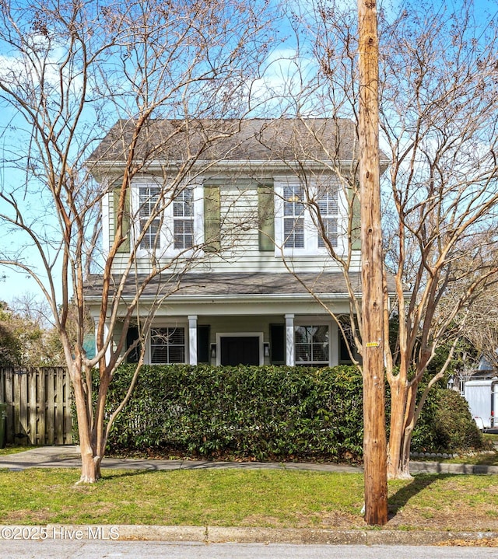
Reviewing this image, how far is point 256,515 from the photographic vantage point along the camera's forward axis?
8.12 metres

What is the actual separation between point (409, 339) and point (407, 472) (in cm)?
200

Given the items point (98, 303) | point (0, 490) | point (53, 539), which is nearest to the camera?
point (53, 539)

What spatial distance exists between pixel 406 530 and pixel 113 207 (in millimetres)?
11184

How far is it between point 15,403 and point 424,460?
8700 millimetres

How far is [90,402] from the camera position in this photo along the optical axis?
9.88 m

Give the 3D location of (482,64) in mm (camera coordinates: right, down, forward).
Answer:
(3402, -3135, 10000)

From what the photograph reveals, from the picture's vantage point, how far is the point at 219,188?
17.1 meters

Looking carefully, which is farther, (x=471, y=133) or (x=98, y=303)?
(x=98, y=303)

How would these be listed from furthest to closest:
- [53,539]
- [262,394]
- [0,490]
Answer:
[262,394] > [0,490] > [53,539]

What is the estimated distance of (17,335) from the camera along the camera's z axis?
23.0m

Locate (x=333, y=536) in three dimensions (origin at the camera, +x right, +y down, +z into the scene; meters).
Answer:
(0.93, 2.84, 7.57)

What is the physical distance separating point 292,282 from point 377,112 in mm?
8481

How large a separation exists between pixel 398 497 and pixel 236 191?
10115 mm

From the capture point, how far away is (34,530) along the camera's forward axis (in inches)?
298

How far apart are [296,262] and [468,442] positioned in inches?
237

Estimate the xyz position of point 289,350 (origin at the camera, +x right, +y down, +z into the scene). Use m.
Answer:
(0.97, 1.69, 16.33)

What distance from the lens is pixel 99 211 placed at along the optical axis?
43.8 ft

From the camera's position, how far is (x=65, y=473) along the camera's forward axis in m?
10.4

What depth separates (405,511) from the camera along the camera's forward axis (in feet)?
27.4

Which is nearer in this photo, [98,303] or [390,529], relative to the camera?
[390,529]

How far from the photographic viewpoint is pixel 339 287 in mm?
16266
